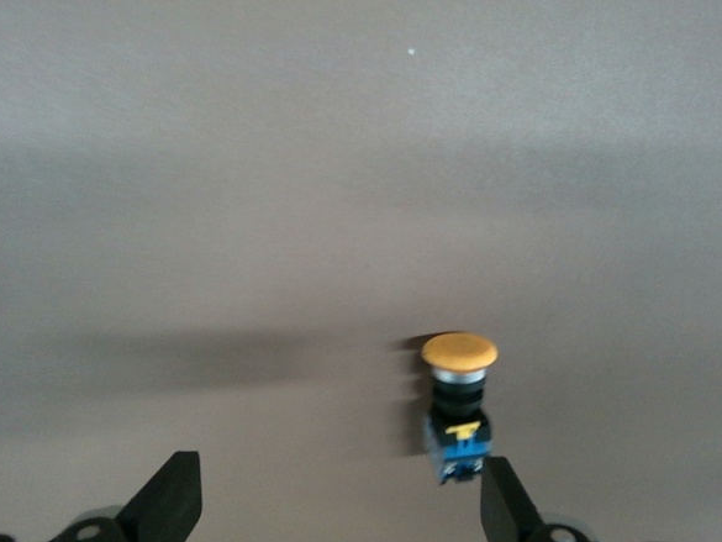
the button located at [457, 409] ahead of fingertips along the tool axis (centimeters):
8.9
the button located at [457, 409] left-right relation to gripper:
right
